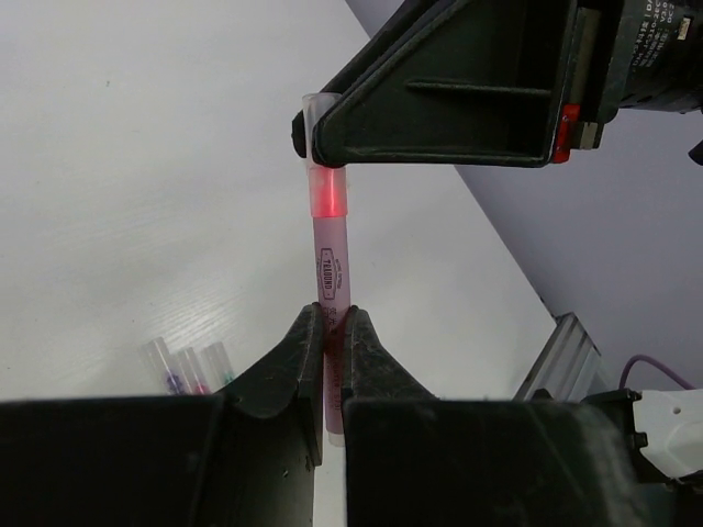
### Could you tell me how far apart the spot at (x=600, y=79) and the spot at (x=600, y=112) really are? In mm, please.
10

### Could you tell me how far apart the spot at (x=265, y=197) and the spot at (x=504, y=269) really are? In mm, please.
399

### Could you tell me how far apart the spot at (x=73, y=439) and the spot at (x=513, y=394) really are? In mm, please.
582

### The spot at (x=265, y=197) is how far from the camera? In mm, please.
433

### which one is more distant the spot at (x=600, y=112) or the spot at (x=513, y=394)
spot at (x=513, y=394)

